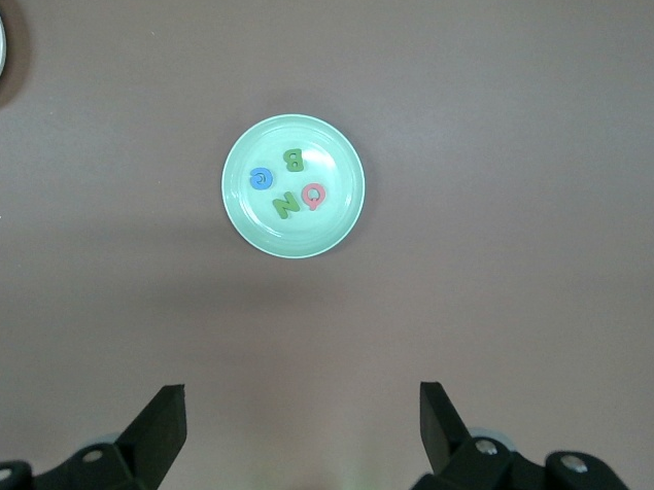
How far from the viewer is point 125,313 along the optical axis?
615 mm

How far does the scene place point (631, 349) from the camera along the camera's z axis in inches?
24.19

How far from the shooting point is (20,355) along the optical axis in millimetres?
632

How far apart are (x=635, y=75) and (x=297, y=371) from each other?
646 millimetres

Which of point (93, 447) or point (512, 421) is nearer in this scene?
point (93, 447)

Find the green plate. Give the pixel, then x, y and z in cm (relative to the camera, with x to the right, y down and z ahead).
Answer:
[255, 229], at (-10.3, -2.3, 57.7)

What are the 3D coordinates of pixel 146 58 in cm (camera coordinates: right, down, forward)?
(-24.9, -25.8, 54.7)

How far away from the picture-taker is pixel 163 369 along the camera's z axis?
63.2 cm

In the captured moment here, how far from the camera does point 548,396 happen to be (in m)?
0.63

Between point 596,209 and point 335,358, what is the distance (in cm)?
44.8

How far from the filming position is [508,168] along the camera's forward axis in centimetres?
56.7

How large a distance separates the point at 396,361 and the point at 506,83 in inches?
17.21

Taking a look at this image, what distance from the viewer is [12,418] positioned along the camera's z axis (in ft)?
2.15

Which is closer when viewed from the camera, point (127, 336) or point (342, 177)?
point (342, 177)

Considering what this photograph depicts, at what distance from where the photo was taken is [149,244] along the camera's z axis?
0.59 meters

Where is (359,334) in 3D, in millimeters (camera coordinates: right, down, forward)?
(51, 138, 616)

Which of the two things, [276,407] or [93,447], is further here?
[276,407]

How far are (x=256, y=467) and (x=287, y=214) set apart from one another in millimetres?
430
